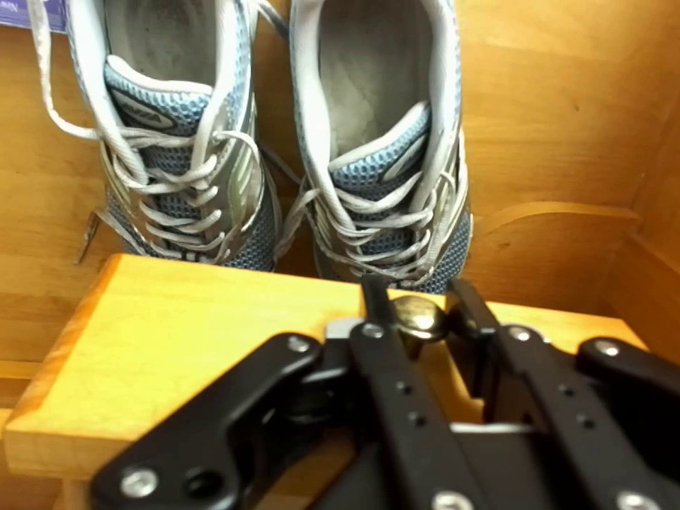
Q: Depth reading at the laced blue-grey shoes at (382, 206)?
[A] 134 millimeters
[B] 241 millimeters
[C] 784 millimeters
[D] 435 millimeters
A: [B]
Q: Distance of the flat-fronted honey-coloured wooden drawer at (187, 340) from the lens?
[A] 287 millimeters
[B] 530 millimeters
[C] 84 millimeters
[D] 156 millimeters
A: [D]
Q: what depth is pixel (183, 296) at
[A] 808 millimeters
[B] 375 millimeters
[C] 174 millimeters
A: [C]
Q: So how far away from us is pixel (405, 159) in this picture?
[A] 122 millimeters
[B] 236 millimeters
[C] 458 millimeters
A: [B]
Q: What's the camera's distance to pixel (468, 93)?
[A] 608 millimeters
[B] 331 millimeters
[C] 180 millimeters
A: [B]
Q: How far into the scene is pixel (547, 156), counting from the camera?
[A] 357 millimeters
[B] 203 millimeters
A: [A]
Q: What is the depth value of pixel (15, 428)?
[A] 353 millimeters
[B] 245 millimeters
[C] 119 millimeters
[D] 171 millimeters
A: [C]
